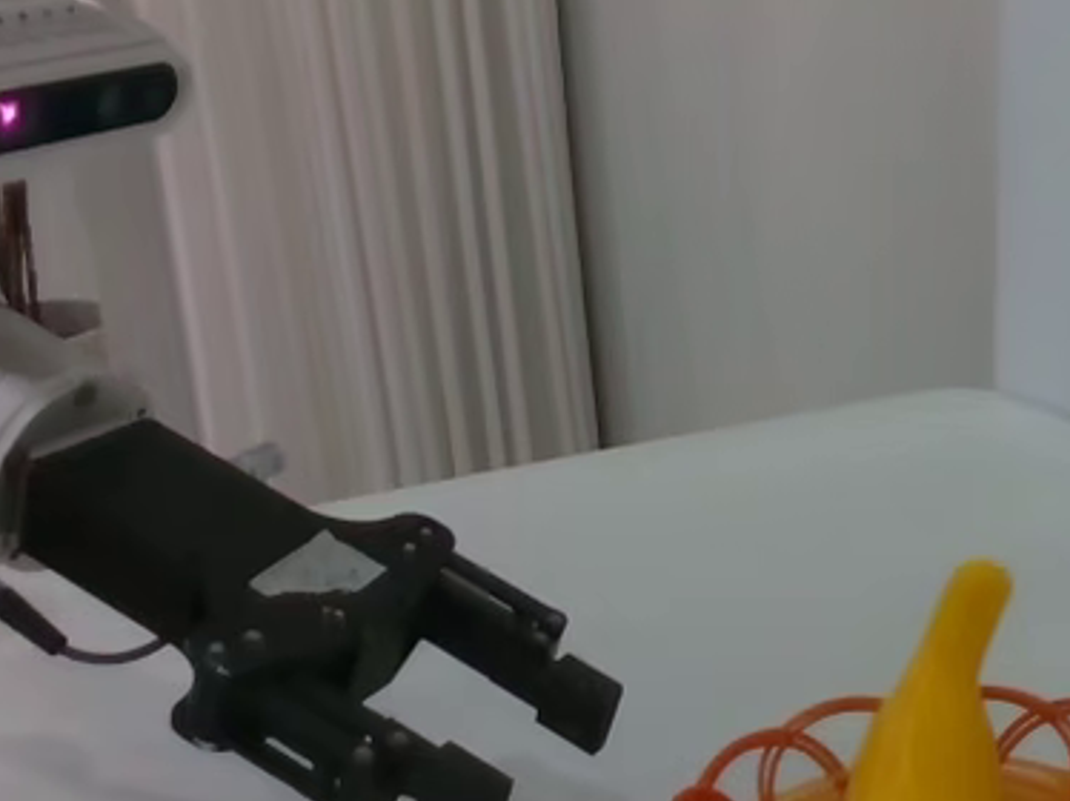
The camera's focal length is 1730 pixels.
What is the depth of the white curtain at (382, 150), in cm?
182.5
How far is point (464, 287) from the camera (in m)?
1.94
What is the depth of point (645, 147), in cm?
175.1
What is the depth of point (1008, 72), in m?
0.78
